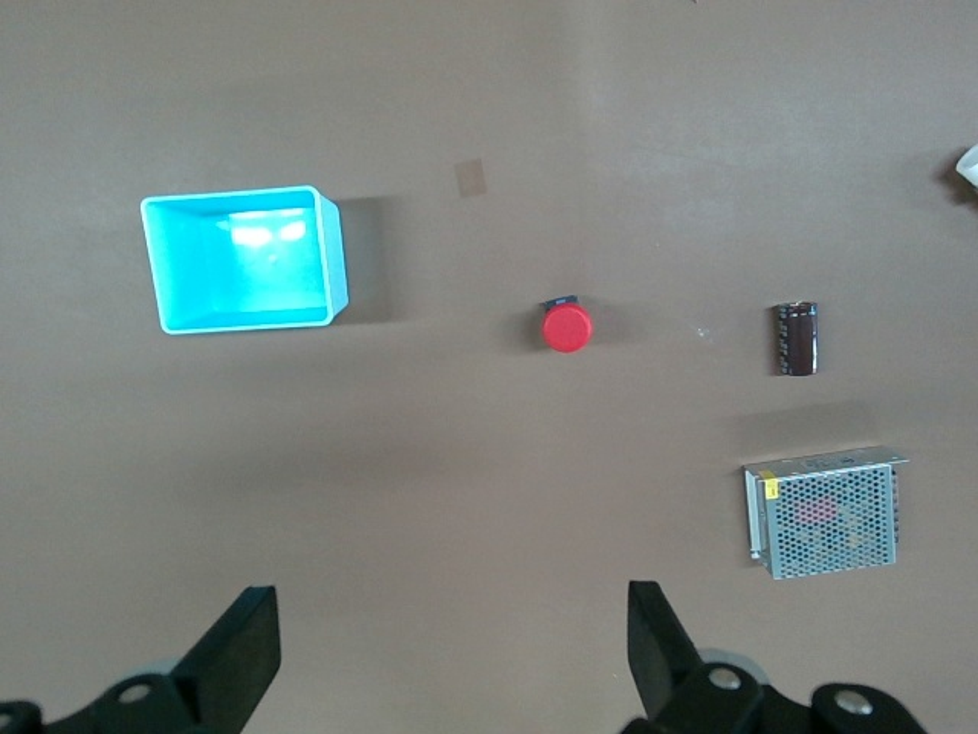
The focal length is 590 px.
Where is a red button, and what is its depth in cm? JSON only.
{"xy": [569, 328], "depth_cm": 46.2}
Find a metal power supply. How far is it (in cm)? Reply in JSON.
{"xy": [822, 513], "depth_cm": 52.6}
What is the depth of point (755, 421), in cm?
54.6
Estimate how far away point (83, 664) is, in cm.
63.2
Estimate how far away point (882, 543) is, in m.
0.531
